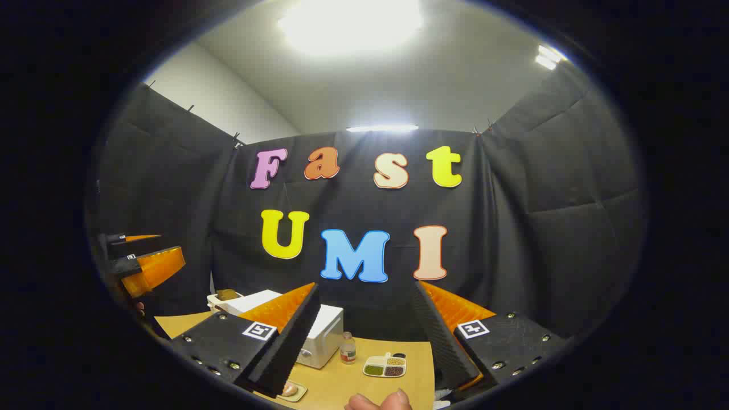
Determine whether the spot at (351, 154) or the spot at (343, 92) is closer to the camera. Answer in a sentence.
Answer:
The spot at (351, 154) and the spot at (343, 92) differ in depth, and the closer of them is the spot at (351, 154).
How distant is the spot at (343, 92) from the spot at (474, 177)? Roughly is fine. Answer in a sentence.
Answer:
Between the spot at (474, 177) and the spot at (343, 92), the distance is 211 cm.
How much is the distance from the spot at (428, 181) to the spot at (351, 154)? Roughly is fine. Answer in a sentence.
Answer:
The Euclidean distance from the spot at (428, 181) to the spot at (351, 154) measures 47 cm.
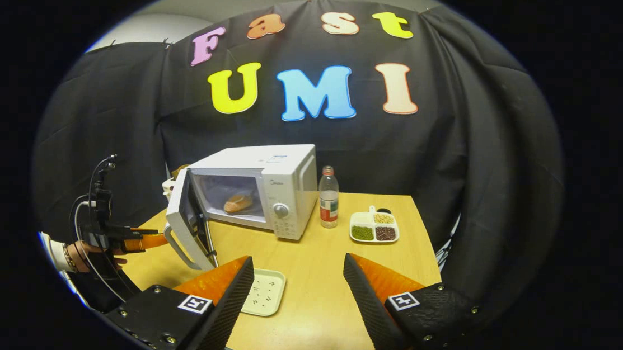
Determine whether the spot at (266, 220) or the wooden table seen at (323, 298) is closer to the camera. Answer in a sentence.
Answer:
The spot at (266, 220) and the wooden table seen at (323, 298) differ in depth, and the closer of them is the wooden table seen at (323, 298).
How distant is the spot at (261, 68) from the microwave seen at (273, 180)? Roughly is fine. Answer in a sentence.
Answer:
Between the microwave seen at (273, 180) and the spot at (261, 68), the distance is 67 cm.
How much is the distance from the spot at (408, 120) to the wooden table seen at (323, 298)? Roughly is fine. Answer in a sentence.
Answer:
The Euclidean distance from the spot at (408, 120) to the wooden table seen at (323, 298) measures 78 cm.
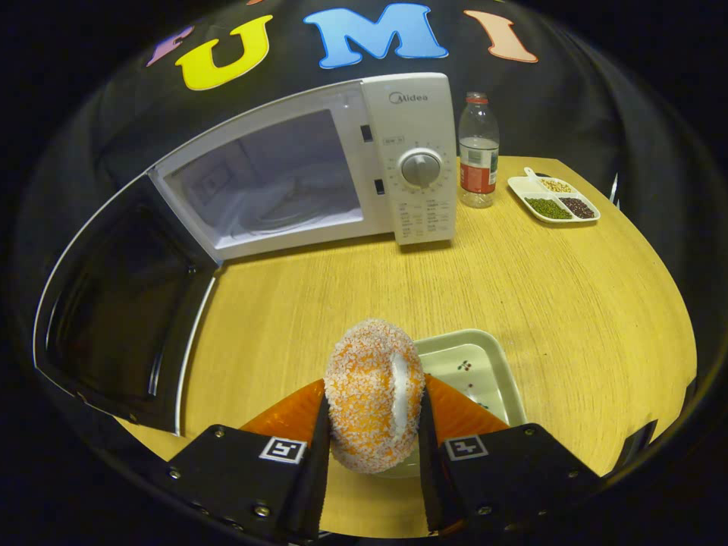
Determine whether the spot at (225, 375) or the tray seen at (485, 364) is closer to the camera. Answer in a sentence.
Answer:
The spot at (225, 375) and the tray seen at (485, 364) differ in depth, and the closer of them is the tray seen at (485, 364).
How distant is the doughnut seen at (373, 394) from the tray seen at (485, 364)? Roughly is fine. Answer in a sentence.
Answer:
Between the tray seen at (485, 364) and the doughnut seen at (373, 394), the distance is 16 cm.
How much is the distance from the spot at (549, 205) to the spot at (371, 447)? Roughly is fine. Answer in a sentence.
Answer:
The Euclidean distance from the spot at (549, 205) to the spot at (371, 447) measures 46 cm.
